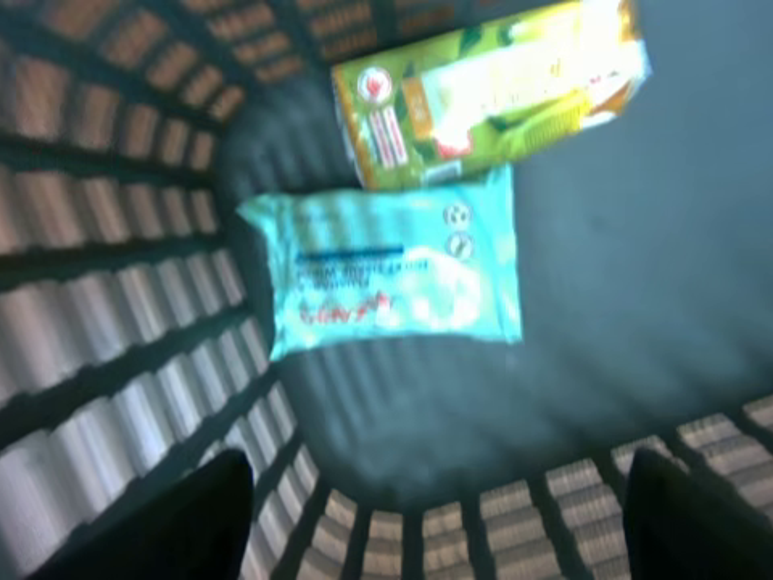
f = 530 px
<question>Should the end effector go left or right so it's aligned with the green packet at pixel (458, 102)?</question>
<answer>I'd say right.</answer>
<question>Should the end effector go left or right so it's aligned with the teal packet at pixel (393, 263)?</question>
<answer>I'd say left.</answer>
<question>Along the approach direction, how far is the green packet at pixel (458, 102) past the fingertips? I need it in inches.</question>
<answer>Looks like 6.5 inches.</answer>
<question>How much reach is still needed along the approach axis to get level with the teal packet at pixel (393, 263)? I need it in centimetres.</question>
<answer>Estimated 15.7 centimetres.</answer>
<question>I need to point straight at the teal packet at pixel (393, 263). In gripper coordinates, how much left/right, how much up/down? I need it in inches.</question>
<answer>Shift 0.7 inches to the left and 1.0 inches down.</answer>
